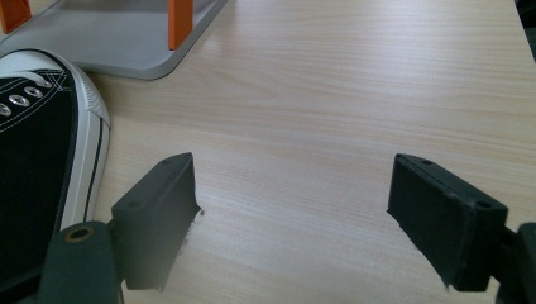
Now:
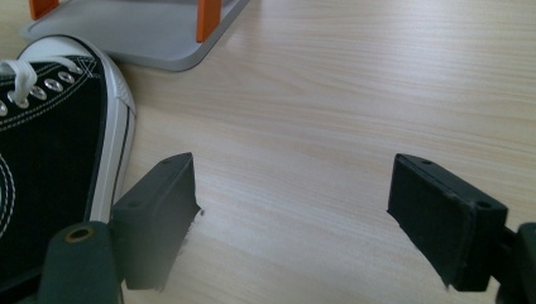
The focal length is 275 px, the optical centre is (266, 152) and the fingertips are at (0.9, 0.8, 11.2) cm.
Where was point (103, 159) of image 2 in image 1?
[74, 173]
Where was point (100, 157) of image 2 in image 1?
[71, 171]
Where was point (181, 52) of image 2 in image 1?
[153, 60]
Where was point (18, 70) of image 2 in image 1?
out of view
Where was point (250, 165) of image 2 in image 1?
[225, 170]
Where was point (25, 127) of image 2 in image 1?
out of view
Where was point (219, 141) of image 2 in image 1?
[194, 148]
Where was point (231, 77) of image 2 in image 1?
[206, 84]
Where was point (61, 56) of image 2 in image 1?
[28, 71]
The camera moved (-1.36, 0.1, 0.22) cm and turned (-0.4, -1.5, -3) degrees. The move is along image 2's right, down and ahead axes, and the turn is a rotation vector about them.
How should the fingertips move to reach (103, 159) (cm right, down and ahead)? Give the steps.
Match in image 1: (74, 173)
Lens distortion: small
With the camera's turn undone = (74, 173) rotated by (0.4, 1.5, 3) degrees = (84, 161)
Disparity in x = 84 - 103 = -19 px
Pixels from centre = 84 - 266 = -182 px
Depth = (focal length · move right - pixels from centre · move ahead) / disparity = (275 · (-1.36) - (-182) · 0.22) / (-19) = (-374 - (-40.04)) / (-19) = -333.96 / (-19) = 17.6 cm
Right of the camera ≈ -10.6 cm
Down from the camera ≈ 0.5 cm
From the fingertips = (right, down, depth) - fingertips = (-10.6, 0.5, 17.6) - (0.9, 0.8, 11.2) = (-11.5, -0.3, 6.4) cm
Is that point where the fingertips would close? no
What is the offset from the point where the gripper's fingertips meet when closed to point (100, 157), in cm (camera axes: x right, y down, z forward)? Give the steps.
Match in image 1: (71, 171)
Lens distortion: small
With the camera's turn undone = (71, 171) rotated by (0.4, 1.5, 3) degrees = (81, 159)
Disparity in x = 81 - 100 = -19 px
Pixels from centre = 81 - 266 = -185 px
Depth = (focal length · move right - pixels from centre · move ahead) / disparity = (275 · (-1.36) - (-185) · 0.22) / (-19) = (-374 - (-40.7)) / (-19) = -333.3 / (-19) = 17.5 cm
Right of the camera = (x - centre x) · depth / focal length = (100 - 266) · 17.5 / 275 = -10.6 cm
Down from the camera = (y - centre y) · depth / focal length = (157 - 152) · 17.5 / 275 = 0.3 cm
From the fingertips = (right, down, depth) - fingertips = (-10.6, 0.3, 17.5) - (0.9, 0.8, 11.2) = (-11.5, -0.5, 6.3) cm
Is that point where the fingertips would close? no
